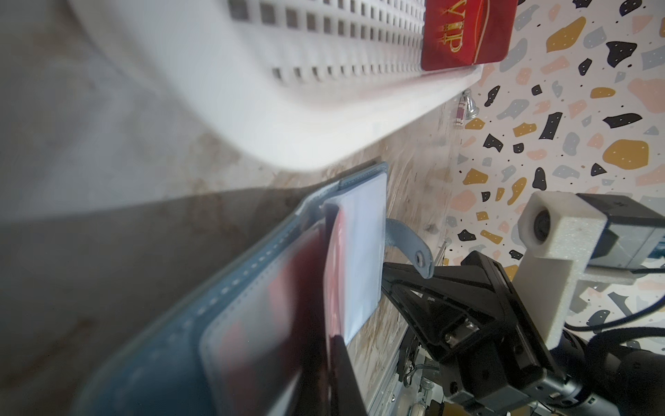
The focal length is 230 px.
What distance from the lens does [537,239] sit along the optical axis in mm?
140

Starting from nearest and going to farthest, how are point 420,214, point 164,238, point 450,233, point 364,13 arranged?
point 164,238 < point 364,13 < point 420,214 < point 450,233

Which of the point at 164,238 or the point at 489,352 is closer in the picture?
the point at 164,238

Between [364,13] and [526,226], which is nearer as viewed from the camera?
[364,13]

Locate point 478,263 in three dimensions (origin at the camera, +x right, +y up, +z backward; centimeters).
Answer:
(12.6, -3.5, -19.6)

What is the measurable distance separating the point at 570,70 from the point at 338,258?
0.684m

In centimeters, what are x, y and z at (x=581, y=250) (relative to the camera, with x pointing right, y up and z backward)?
(13.3, -1.5, -12.3)

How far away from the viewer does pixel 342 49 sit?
3.65 inches

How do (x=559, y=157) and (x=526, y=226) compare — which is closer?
(x=526, y=226)

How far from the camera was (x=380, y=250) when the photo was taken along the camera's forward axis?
161mm

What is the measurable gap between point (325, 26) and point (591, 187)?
713 mm

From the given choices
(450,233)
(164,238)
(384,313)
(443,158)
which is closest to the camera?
(164,238)

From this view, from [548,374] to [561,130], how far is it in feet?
1.966

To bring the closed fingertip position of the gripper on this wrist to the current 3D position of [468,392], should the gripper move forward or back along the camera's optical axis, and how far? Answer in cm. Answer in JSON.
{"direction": "forward", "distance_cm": 6.1}

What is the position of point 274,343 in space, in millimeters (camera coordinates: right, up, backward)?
(-19, -41, -81)

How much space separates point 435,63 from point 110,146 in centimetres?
20.2

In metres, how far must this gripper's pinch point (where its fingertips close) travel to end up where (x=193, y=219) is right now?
0.070

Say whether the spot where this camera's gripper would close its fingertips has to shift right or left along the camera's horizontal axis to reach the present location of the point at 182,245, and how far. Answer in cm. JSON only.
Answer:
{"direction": "left", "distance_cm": 3.6}

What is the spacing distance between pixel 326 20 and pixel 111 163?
79 millimetres

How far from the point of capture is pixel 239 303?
2.74 inches

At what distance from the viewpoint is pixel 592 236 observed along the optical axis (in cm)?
11.9

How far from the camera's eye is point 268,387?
0.265ft

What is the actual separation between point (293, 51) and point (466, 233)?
0.711 m

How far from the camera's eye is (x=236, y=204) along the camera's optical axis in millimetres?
69

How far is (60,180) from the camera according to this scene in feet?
0.128

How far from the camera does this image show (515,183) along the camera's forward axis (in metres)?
0.571

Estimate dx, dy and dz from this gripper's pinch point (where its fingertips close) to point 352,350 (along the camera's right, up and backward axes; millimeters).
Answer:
(19, -43, -84)
